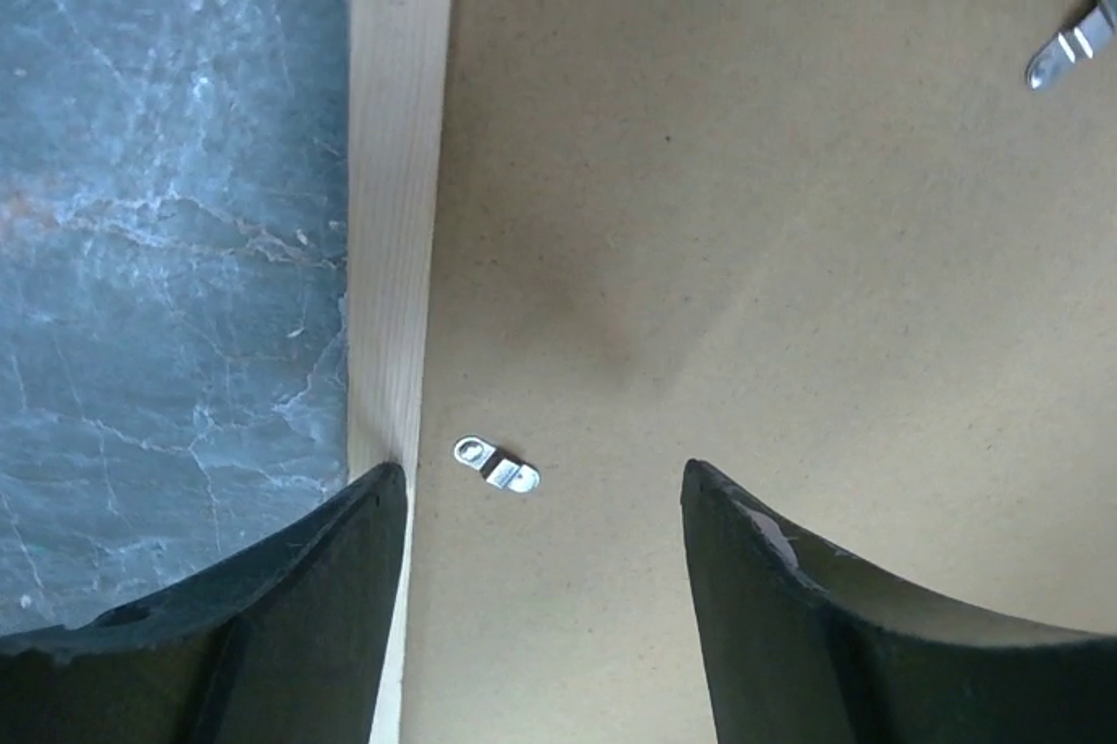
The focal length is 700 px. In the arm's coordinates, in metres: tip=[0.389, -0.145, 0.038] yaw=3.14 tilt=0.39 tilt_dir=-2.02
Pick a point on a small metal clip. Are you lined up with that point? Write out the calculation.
Small metal clip: at (507, 475)
Where the gripper would land: (526, 425)
Error right in the image ≈ -0.006 m
Error up in the image ≈ -0.014 m
Image right, in the arm's axes = (cos(yaw), sin(yaw)) = (cos(3.14), sin(3.14)) = (-1.000, 0.002)
Image up, in the arm's axes = (-sin(yaw), cos(yaw)) = (-0.002, -1.000)
Move = error right × image right + error up × image up = -0.006 × (-1.000, 0.002) + (-0.014) × (-0.002, -1.000) = (0.006, 0.014) m
Goal = tip + move = (0.389, -0.145) + (0.006, 0.014) = (0.395, -0.131) m
Length of the move = √(0.006² + 0.014²) = 0.015 m
Lined up (within 0.02 m)? 0.015 < 0.02, so yes
